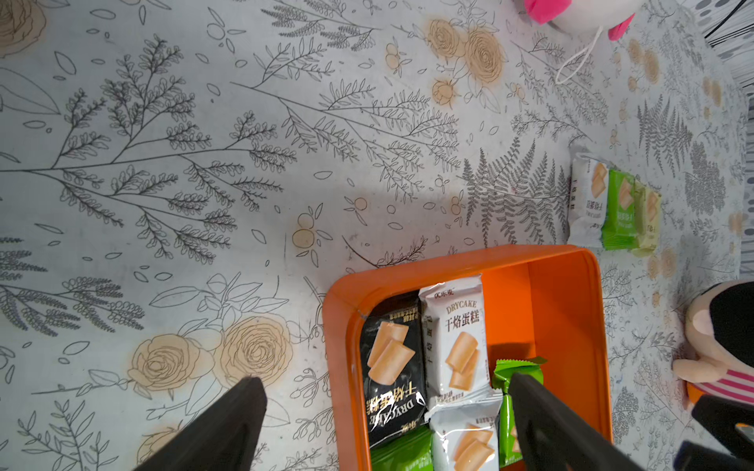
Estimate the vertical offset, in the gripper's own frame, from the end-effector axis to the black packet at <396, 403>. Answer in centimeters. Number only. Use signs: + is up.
-6
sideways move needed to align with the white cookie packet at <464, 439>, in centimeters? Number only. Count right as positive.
5
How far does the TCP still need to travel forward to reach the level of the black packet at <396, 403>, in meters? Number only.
0.03
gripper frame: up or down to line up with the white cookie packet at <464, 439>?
down
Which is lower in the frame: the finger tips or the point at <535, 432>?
the point at <535, 432>
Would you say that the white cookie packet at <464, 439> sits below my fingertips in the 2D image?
yes
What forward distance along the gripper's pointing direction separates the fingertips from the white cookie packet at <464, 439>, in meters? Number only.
0.03
